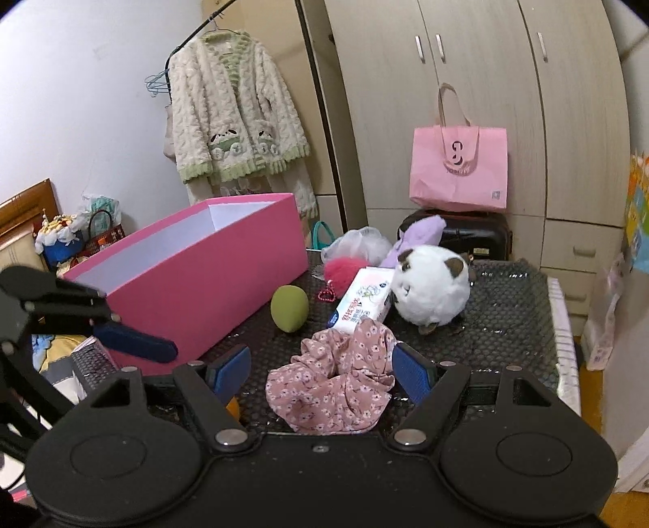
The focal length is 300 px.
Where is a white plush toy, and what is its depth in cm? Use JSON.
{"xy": [431, 284], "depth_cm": 24.1}
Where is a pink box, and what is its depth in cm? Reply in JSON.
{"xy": [188, 277], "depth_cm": 27.0}
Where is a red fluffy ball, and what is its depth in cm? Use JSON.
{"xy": [341, 270], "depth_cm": 33.4}
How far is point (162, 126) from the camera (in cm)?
132.5
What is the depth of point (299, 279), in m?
0.413
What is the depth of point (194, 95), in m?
0.872
